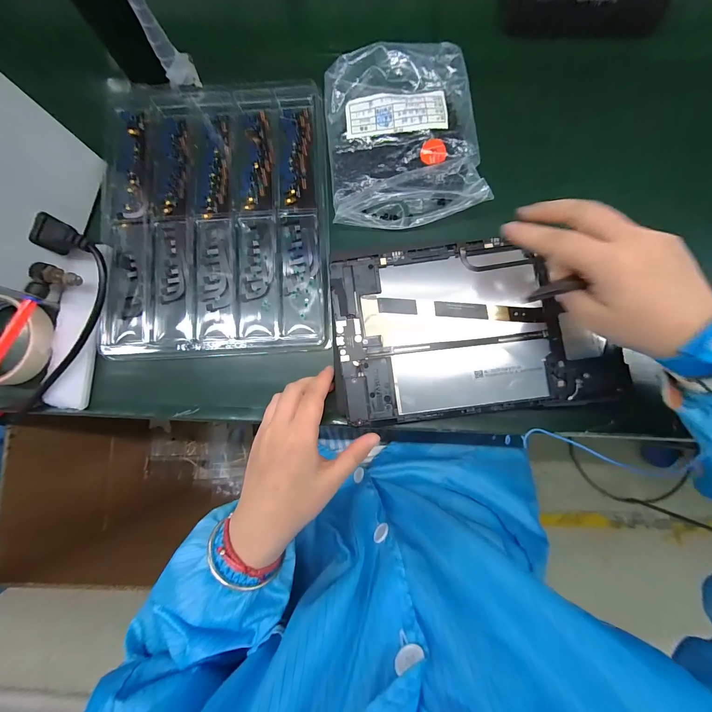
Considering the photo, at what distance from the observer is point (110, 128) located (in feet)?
1.03

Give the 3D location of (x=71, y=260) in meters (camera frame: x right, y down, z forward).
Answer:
(-0.288, -0.097, 0.311)

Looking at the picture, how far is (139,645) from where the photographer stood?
0.26m

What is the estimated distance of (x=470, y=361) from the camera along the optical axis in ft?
0.88

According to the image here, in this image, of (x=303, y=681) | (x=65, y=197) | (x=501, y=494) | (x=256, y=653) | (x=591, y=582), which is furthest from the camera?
(x=591, y=582)

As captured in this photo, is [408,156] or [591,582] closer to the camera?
[408,156]

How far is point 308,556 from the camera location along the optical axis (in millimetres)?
331

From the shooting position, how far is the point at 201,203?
1.028 feet

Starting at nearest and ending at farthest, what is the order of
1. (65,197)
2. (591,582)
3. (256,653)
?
(256,653), (65,197), (591,582)

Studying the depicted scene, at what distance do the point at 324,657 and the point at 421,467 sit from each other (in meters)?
0.25

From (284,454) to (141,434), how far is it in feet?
2.40

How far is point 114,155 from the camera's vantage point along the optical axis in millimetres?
320

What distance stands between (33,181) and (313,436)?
329 mm

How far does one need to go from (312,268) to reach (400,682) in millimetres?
303

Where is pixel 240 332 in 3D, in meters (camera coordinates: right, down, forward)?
(-0.111, -0.022, 0.293)

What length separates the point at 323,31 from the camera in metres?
0.93

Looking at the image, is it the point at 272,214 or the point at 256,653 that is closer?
the point at 256,653

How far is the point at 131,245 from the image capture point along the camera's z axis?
31.1 centimetres

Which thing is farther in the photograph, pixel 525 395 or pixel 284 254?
pixel 284 254

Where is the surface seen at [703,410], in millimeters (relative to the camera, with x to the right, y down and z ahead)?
(226, 36, 199)

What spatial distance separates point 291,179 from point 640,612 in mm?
1285

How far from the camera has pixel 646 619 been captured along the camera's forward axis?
799 millimetres

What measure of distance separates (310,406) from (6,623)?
4.652 ft
